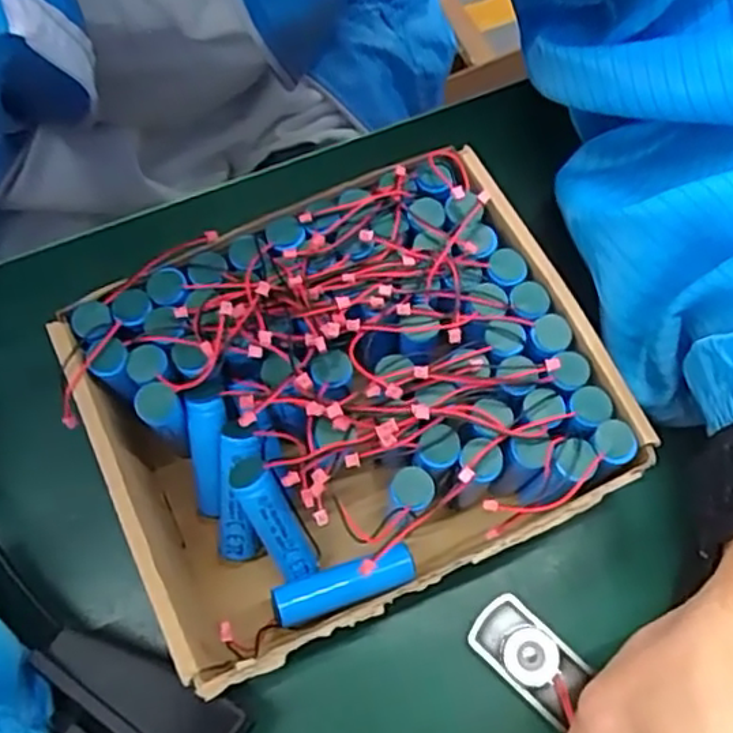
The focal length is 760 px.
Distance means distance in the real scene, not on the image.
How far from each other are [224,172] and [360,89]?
10.1 centimetres

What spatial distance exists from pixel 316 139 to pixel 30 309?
210mm

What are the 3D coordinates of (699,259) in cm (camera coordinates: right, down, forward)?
(11.0, -3.5, 25.2)

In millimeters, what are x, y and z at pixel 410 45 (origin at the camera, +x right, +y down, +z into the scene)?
(29, -207, 494)

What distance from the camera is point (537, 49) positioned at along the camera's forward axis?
300 mm

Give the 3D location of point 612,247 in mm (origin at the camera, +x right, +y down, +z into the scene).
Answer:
(84, -41, 262)

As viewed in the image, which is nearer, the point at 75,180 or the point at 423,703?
the point at 423,703

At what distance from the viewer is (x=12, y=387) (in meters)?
0.319

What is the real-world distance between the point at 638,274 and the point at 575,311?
0.079ft

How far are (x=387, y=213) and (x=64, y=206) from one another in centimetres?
24.0

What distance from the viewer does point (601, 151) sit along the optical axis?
308 mm

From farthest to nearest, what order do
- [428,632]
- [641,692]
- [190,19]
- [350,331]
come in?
[190,19], [428,632], [350,331], [641,692]

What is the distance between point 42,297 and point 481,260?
19.3cm

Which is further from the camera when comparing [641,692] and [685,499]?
[685,499]

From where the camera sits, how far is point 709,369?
0.240 metres

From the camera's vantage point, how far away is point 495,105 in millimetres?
353

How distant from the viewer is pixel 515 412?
9.95 inches

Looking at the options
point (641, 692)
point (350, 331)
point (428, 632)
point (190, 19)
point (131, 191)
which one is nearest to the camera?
point (641, 692)

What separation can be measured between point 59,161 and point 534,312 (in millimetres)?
296

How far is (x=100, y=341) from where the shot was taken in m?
0.261

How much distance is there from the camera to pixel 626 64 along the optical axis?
269mm

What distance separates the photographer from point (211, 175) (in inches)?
17.93
